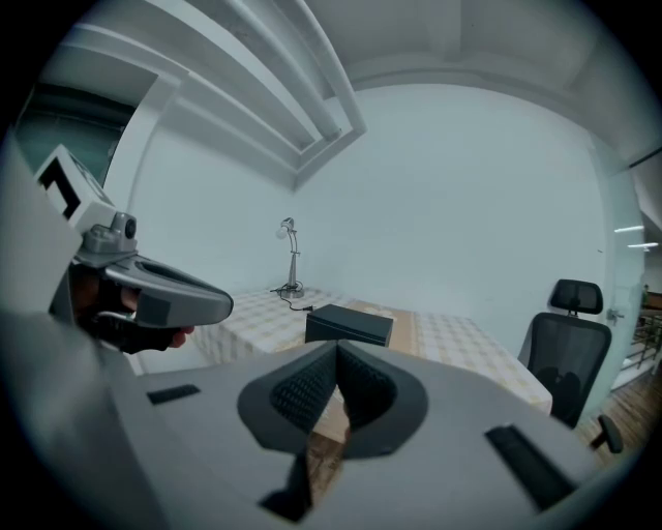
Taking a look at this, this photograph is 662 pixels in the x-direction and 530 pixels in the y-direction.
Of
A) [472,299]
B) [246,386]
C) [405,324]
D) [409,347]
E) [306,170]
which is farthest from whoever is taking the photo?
[306,170]

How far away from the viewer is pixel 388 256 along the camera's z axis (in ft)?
2.74

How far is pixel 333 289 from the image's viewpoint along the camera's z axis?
97.0 centimetres

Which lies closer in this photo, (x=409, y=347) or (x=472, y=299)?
(x=409, y=347)

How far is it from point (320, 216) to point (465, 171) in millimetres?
937

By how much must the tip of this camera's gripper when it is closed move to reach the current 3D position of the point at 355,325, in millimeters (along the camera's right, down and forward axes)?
(51, 93, 242)

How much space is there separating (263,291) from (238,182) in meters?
0.64

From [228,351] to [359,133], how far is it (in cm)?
138.6

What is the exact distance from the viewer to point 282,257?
1.09 meters

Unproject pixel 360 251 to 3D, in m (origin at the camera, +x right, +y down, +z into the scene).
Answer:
(0.140, -0.073, 0.901)

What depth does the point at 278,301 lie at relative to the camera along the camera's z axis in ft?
2.38

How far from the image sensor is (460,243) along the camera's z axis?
680 mm

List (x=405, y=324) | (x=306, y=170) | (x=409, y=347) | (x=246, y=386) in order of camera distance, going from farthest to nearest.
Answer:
(x=306, y=170) → (x=405, y=324) → (x=409, y=347) → (x=246, y=386)

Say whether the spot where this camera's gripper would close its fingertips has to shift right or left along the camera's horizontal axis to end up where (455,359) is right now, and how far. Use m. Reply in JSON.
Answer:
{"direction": "right", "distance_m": 0.344}

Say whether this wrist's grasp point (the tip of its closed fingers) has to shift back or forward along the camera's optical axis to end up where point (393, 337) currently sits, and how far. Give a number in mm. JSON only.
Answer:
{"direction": "forward", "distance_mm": 370}

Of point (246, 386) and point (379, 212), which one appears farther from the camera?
point (379, 212)

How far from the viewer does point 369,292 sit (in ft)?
2.88

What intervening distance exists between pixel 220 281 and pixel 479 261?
1.35 meters

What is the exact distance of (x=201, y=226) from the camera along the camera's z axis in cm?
58.9

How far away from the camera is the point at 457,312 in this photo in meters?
0.68

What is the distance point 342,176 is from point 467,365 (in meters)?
1.11

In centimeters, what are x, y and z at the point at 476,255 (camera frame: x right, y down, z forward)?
(72.2, -4.3, 64.5)

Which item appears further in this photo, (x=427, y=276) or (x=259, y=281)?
(x=259, y=281)

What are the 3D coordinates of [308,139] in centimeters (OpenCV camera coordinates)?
(-22.2, -98.7, 103.4)

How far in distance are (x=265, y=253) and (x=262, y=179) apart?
1.553 feet

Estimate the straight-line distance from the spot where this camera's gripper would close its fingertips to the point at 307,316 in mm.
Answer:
298

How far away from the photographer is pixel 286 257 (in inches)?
43.83
